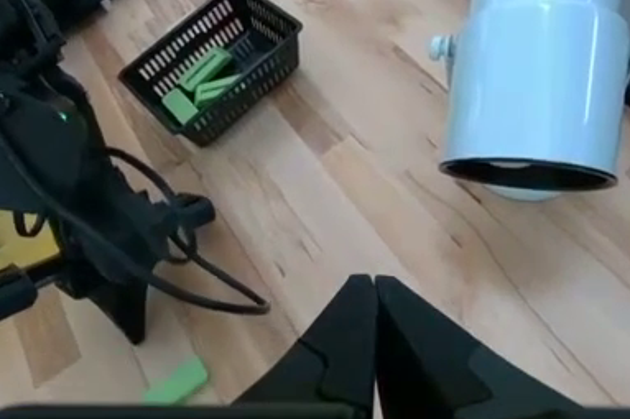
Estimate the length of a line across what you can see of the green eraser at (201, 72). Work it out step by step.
True span ≈ 5.7 cm
Edge pixels: (186, 88), (224, 50)
Span in the image = sqrt((224 - 186)^2 + (88 - 50)^2) = 54 px
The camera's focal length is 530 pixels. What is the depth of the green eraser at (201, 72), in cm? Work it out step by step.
Distance = focal length * true span / span in the image = 530 * 5.7 / 54 = 55.9 cm
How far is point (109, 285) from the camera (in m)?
0.412
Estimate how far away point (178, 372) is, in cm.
42.1
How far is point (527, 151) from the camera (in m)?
0.291
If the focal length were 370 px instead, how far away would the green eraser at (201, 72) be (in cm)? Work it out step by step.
Distance = focal length * true span / span in the image = 370 * 5.7 / 54 = 39.1 cm
